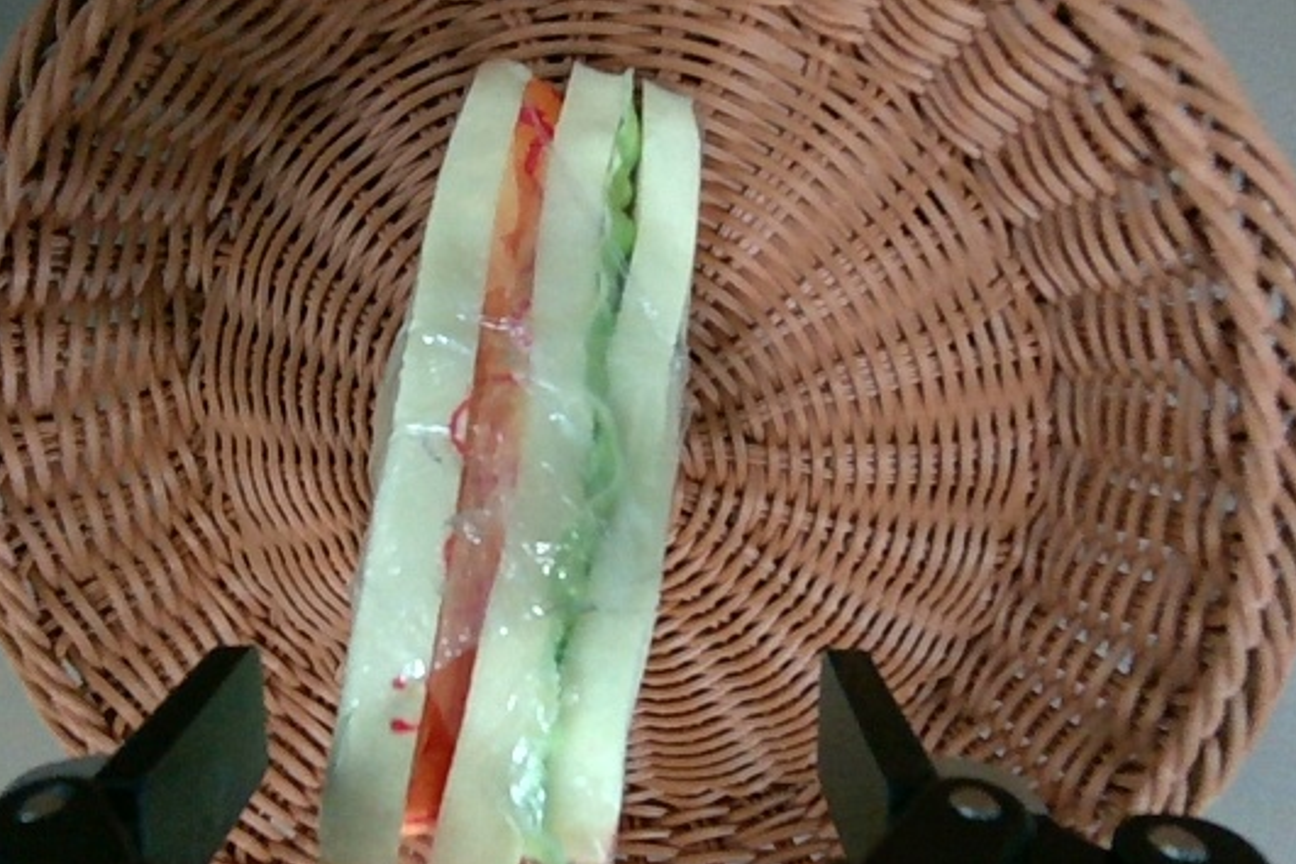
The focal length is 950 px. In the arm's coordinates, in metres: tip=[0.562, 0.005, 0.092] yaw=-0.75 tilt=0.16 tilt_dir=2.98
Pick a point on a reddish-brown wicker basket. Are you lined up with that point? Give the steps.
Reddish-brown wicker basket: at (1006, 252)
Going straight down, the gripper lands at: (549, 662)
Gap right in the image ≈ 0.091 m
Gap up in the image ≈ 0.060 m
Image right, in the arm's axes = (cos(yaw), sin(yaw)) = (cos(-0.75), sin(-0.75)) = (0.732, -0.682)
Image up, in the arm's axes = (-sin(yaw), cos(yaw)) = (0.682, 0.732)
Move = gap right * image right + gap up * image up = 0.091 * (0.732, -0.682) + 0.060 * (0.682, 0.732) = (0.108, -0.018) m
New position = tip + move = (0.562, 0.005) + (0.108, -0.018) = (0.670, -0.013) m
Distance to move = sqrt(0.108^2 + (-0.018)^2) = 0.109 m
Lined up (within 0.02 m)? 0.109 >= 0.02, so no
